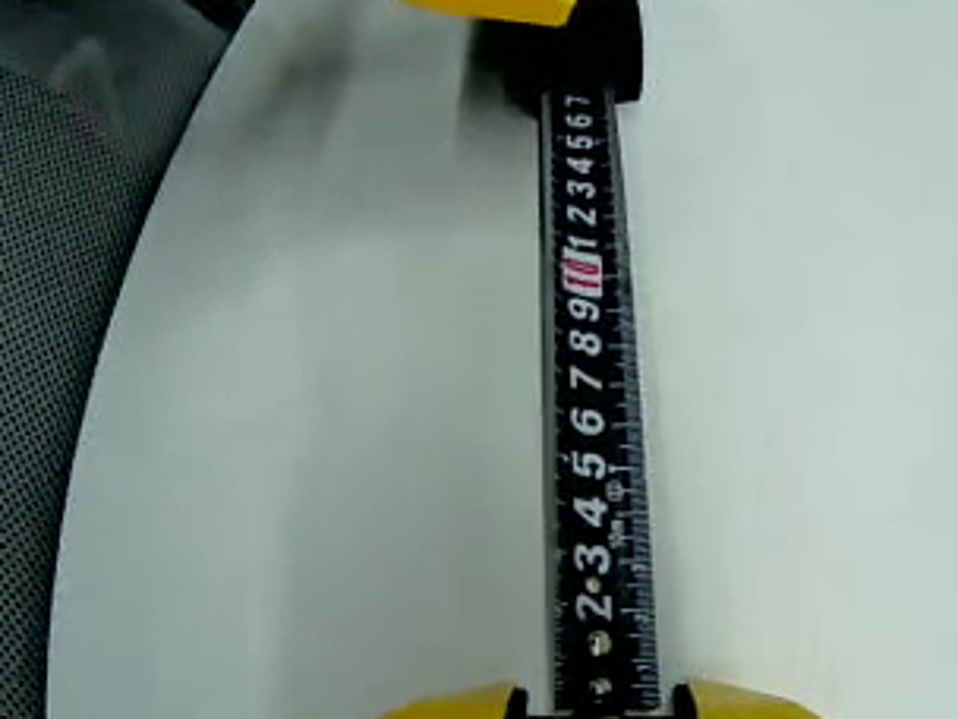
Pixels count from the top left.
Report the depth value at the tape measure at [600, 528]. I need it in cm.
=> 13.5
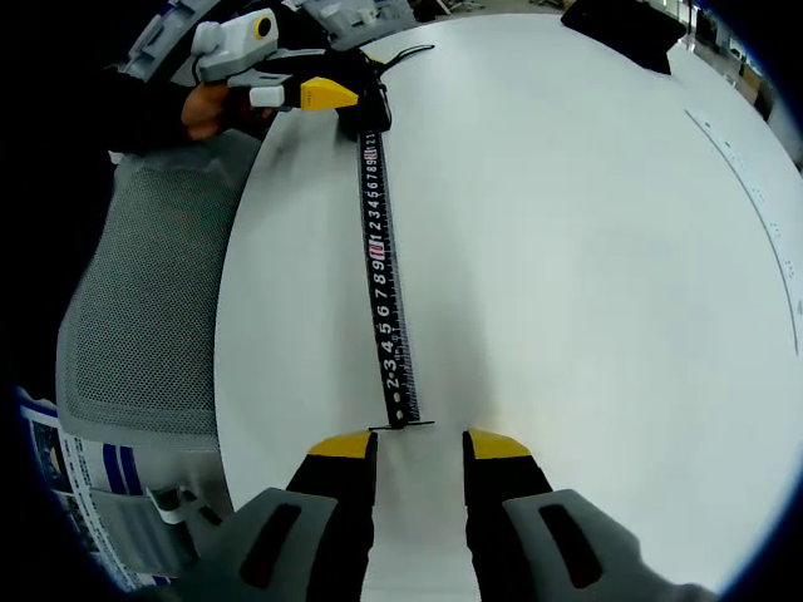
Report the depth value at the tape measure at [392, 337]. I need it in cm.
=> 14.6
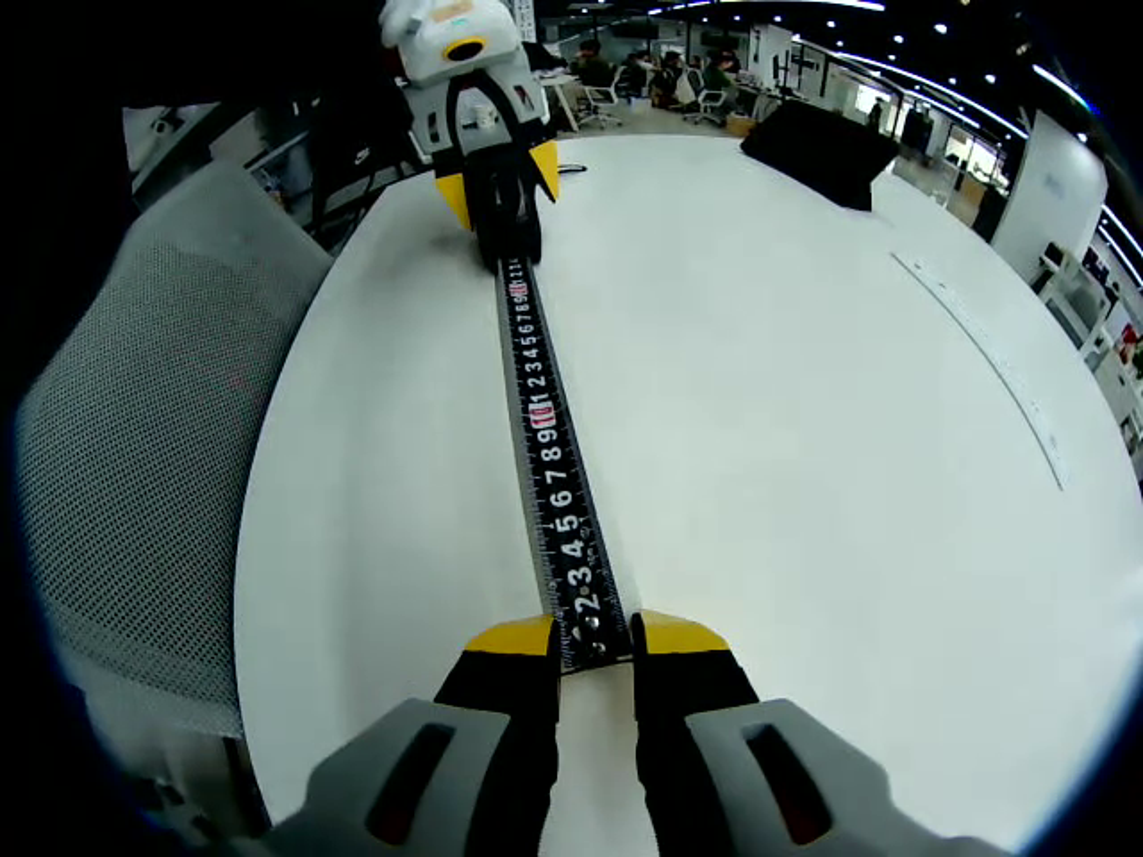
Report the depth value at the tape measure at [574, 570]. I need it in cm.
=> 13.0
